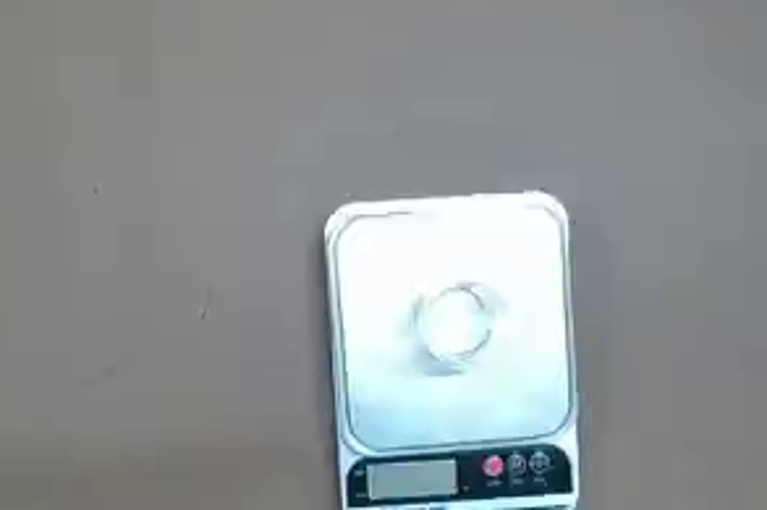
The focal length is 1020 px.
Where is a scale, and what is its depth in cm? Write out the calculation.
Position in the image: (448, 286)
Opposite edges: (332, 370), (570, 357)
Span in the image = sqrt((570 - 332)^2 + (370 - 357)^2) = 238 px
Real span ≈ 14.3 cm
Depth = focal length * real span / span in the image = 1020 * 14.3 / 238 = 61.3 cm
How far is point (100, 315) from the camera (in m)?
0.628
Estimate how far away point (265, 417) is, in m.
0.638
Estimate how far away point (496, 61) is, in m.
0.620
